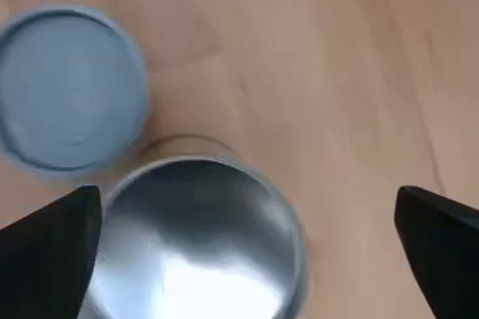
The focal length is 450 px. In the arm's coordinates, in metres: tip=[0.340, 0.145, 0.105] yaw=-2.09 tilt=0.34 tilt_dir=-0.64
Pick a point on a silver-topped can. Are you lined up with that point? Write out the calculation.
Silver-topped can: at (196, 254)
Where the gripper would land: (245, 185)
Offset right in the image: about -0.015 m
Offset up in the image: about -0.021 m
Image right, in the arm's axes = (cos(yaw), sin(yaw)) = (cos(-2.09), sin(-2.09)) = (-0.496, -0.868)
Image up, in the arm's axes = (-sin(yaw), cos(yaw)) = (0.868, -0.496)
Move = offset right * image right + offset up * image up = -0.015 * (-0.496, -0.868) + (-0.021) * (0.868, -0.496) = (-0.011, 0.023) m
Goal = tip + move = (0.340, 0.145) + (-0.011, 0.023) = (0.329, 0.168) m
Length of the move = sqrt((-0.011)^2 + 0.023^2) = 0.025 m
Lined up (within 0.02 m)? 0.025 >= 0.02, so no
